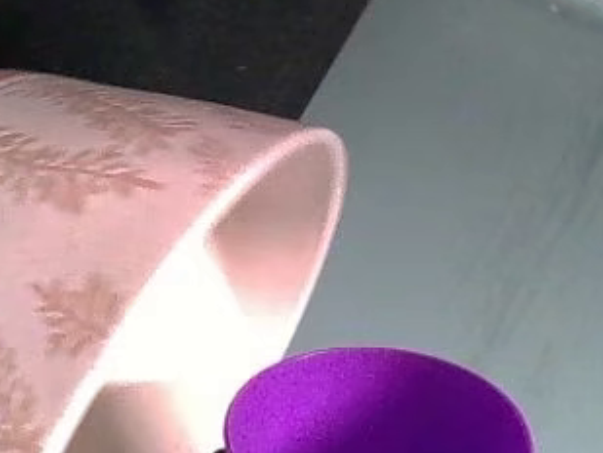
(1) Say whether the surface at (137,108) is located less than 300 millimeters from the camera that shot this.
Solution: Yes
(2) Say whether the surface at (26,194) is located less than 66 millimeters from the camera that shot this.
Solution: No
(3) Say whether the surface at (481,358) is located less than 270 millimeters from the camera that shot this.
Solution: No
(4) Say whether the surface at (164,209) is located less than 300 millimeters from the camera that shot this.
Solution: Yes
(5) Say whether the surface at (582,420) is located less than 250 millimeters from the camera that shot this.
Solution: No
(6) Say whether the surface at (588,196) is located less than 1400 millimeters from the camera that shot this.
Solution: Yes
